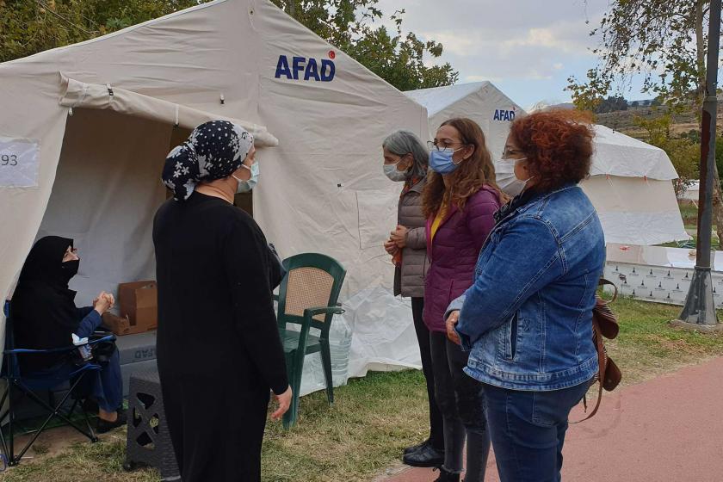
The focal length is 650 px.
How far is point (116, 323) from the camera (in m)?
5.766
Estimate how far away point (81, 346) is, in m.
4.207
